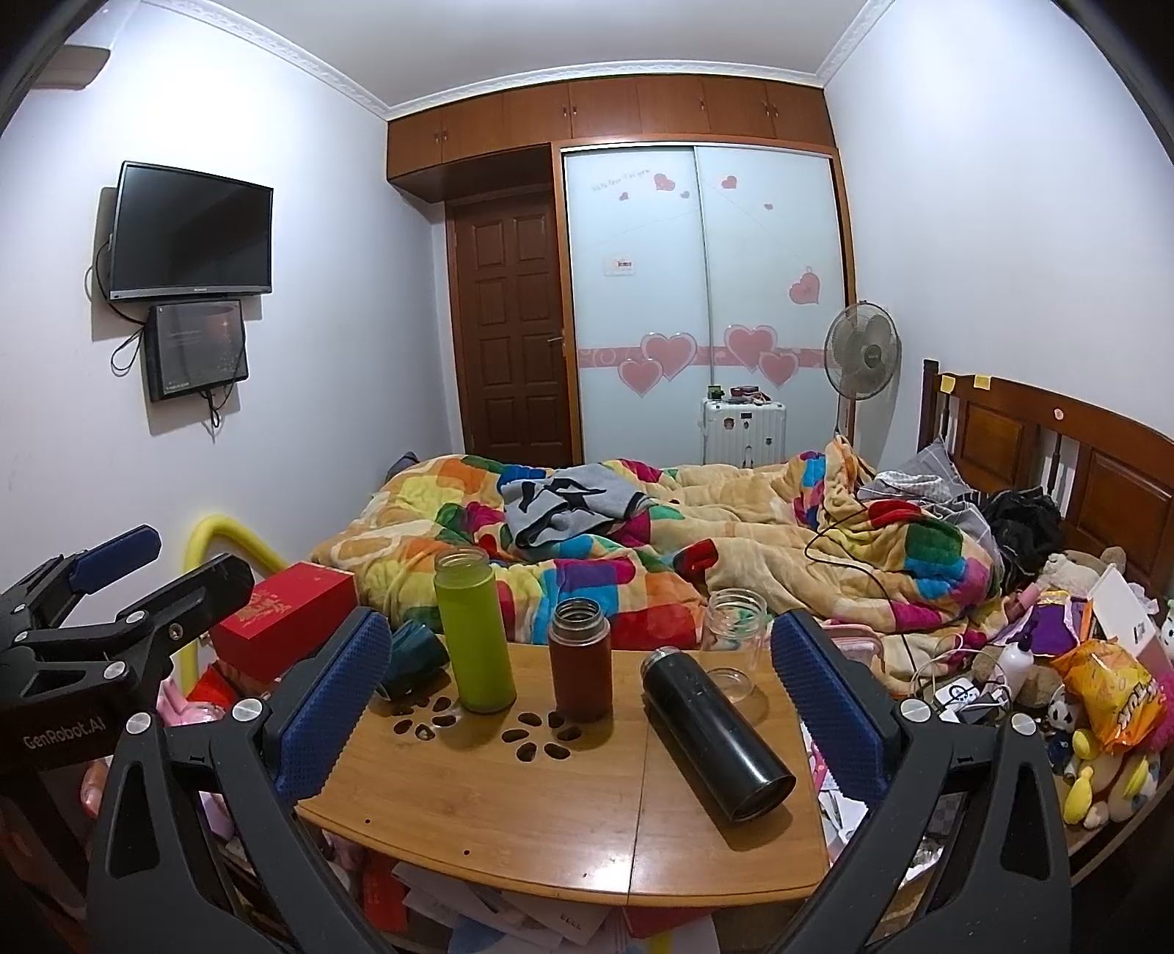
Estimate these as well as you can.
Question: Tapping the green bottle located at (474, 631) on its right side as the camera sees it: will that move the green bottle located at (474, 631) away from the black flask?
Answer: yes

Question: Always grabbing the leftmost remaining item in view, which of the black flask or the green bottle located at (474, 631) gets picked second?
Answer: the black flask

